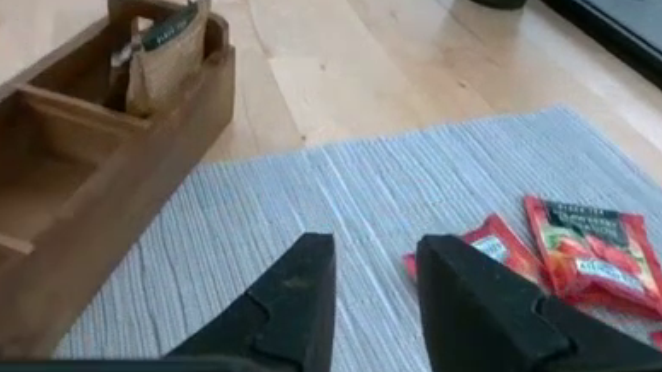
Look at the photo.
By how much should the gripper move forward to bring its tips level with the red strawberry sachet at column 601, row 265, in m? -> 0.133 m forward.
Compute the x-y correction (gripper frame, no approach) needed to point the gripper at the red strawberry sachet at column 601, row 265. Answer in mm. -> Go 123 mm right and 88 mm down.
